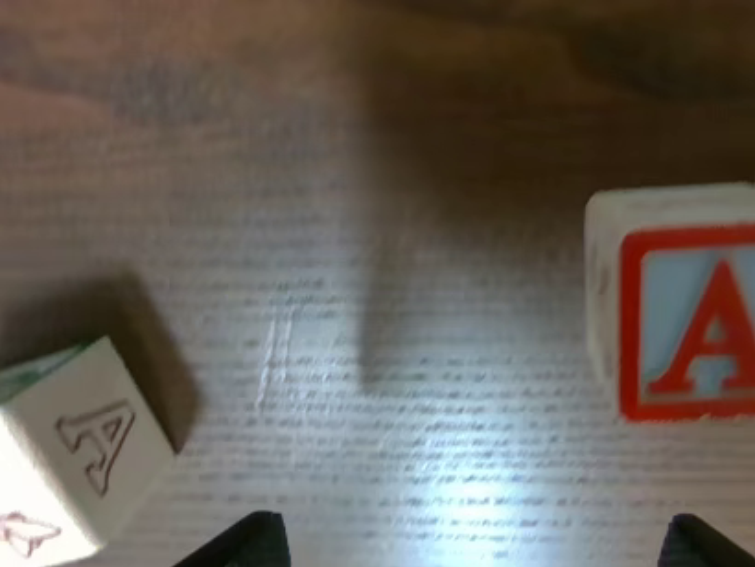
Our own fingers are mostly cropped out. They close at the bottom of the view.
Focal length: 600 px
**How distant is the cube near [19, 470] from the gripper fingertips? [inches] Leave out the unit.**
3

